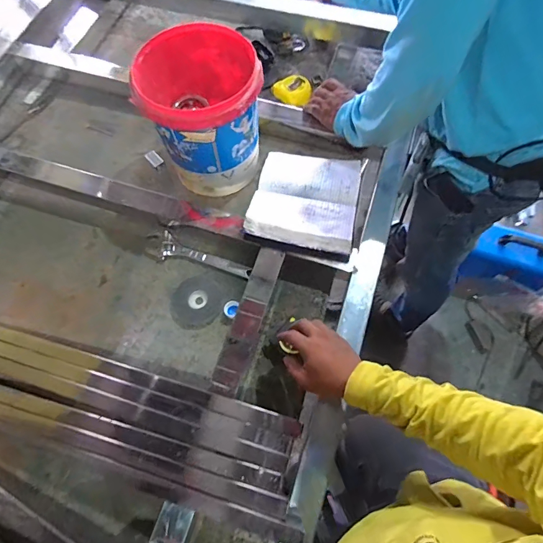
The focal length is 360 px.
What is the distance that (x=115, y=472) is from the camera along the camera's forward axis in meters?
0.583

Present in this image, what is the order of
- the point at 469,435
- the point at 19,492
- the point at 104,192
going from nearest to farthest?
the point at 469,435
the point at 19,492
the point at 104,192

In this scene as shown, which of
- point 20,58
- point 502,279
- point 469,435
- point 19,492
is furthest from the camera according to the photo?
point 502,279

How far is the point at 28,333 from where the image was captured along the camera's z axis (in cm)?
68.2

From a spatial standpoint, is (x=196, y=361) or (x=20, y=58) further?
(x=20, y=58)

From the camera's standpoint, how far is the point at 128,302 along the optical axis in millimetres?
725

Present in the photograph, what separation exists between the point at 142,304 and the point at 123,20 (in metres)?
0.882

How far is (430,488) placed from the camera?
1.643ft

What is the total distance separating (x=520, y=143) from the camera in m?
0.632

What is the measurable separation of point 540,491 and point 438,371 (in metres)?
1.180

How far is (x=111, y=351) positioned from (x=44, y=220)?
36.2 cm

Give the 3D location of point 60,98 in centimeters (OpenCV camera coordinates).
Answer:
(-56.4, -46.1, 97.1)

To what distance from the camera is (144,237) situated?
772 millimetres

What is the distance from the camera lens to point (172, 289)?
0.728 meters

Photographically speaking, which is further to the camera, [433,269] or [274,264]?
[433,269]

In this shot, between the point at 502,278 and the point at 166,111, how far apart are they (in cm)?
133.7

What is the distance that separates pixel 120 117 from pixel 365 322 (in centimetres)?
79.3

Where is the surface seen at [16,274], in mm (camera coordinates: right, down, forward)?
(-542, 7, 761)

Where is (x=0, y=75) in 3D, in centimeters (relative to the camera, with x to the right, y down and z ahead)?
(-68.8, -49.6, 92.2)

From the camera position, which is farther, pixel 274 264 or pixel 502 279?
pixel 502 279

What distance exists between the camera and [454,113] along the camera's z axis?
64.0 centimetres

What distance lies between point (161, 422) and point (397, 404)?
364 millimetres

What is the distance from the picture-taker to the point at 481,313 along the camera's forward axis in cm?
146.4
